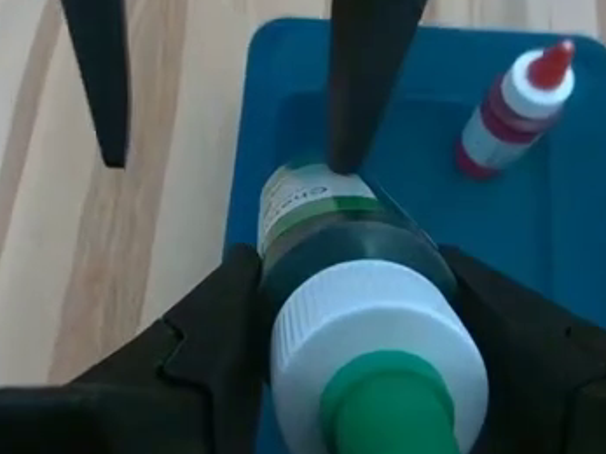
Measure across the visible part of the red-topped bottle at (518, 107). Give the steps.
Physical size ≈ 3.1 cm
Endpoints: (491, 88), (548, 128)
Size in the image = √((548 − 491)² + (128 − 88)²) = 70 px
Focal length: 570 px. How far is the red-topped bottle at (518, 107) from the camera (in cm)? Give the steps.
Depth = focal length × physical size / size in the image = 570 × 3.1 / 70 = 25.2 cm
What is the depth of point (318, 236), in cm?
8.4
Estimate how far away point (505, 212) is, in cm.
32.6
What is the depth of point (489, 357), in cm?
7.7
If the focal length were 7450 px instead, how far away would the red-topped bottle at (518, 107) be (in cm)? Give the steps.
Depth = focal length × physical size / size in the image = 7450 × 3.1 / 70 = 329.9 cm
